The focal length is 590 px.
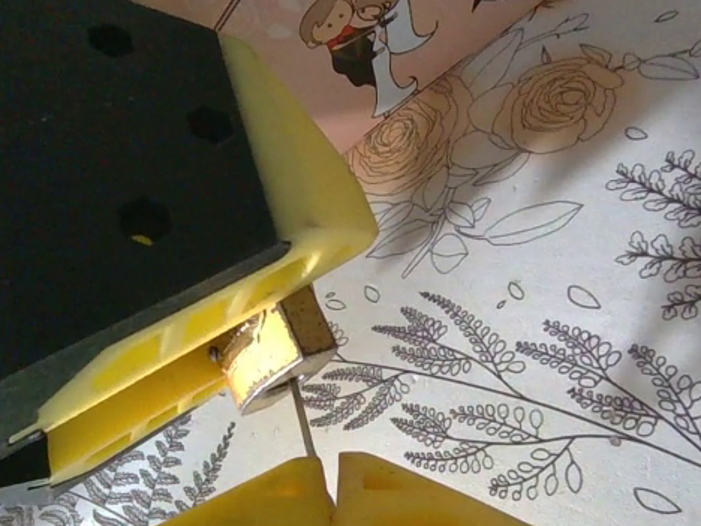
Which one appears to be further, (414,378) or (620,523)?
(414,378)

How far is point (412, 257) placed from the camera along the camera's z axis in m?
0.14

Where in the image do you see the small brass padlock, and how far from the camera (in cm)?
(270, 352), 9.1 cm

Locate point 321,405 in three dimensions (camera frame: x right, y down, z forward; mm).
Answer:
(-7, 33, 134)

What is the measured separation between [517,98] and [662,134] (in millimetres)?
35

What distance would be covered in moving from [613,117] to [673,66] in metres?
0.01

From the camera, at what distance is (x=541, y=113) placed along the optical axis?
136mm

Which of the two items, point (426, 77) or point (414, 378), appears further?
point (426, 77)

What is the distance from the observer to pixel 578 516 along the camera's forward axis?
0.10m

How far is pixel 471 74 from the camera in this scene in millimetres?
153

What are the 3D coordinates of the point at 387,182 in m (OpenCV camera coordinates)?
(0.009, -0.021, 0.152)

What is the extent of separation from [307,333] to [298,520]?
28 millimetres

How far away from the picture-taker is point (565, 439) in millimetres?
104

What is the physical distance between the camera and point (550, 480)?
0.10 m

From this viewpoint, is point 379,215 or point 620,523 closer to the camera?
point 620,523

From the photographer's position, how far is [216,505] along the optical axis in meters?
0.07

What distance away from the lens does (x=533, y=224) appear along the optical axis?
0.12 metres

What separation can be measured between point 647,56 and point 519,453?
0.288 ft

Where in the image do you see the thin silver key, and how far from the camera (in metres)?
[304, 432], 0.133 metres
